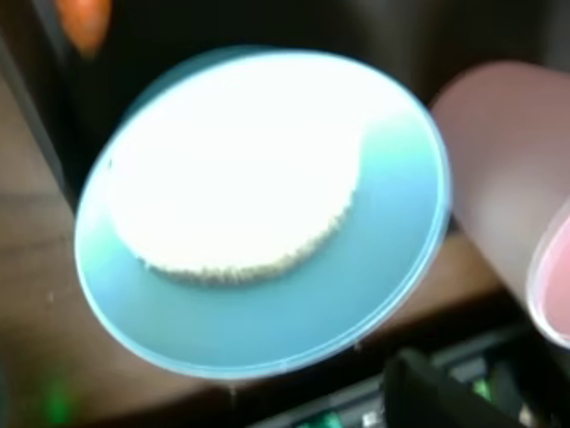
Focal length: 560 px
Verify: the spot at pixel [433, 318] has smaller depth from the camera than the spot at pixel [414, 239].
A: No B: Yes
Answer: A
is the spot at pixel [495, 42] further away than 5 inches from cam
A: Yes B: No
Answer: A
What distance separates the spot at pixel [491, 128] from the camera?
A: 34.6 inches B: 7.9 inches C: 3.8 inches D: 16.5 inches
Answer: B
Depth reading at the spot at pixel [12, 38]?
A: 9.7 inches B: 4.1 inches C: 6.4 inches
Answer: C
Is the spot at pixel [146, 98] nearer to the camera than the spot at pixel [9, 287], or the other way round?
A: the spot at pixel [9, 287] B: the spot at pixel [146, 98]
Answer: B
Roughly how far is the spot at pixel [146, 98] from the spot at pixel [414, 239] in the actual scene?
A: 4.2 inches B: 8.6 inches
Answer: A
How far is the spot at pixel [491, 128] away from the spot at pixel [12, 38]?
A: 3.3 inches B: 6.3 inches
Answer: B
